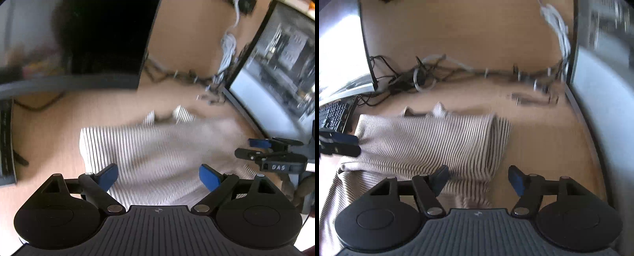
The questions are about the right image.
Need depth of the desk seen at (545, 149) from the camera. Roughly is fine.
18 cm.
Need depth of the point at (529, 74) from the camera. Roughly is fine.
31 cm.
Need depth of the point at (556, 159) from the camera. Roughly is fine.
17 cm.
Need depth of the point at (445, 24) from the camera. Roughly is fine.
25 cm.
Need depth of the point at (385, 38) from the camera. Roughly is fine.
26 cm.
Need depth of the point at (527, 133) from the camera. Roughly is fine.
20 cm.
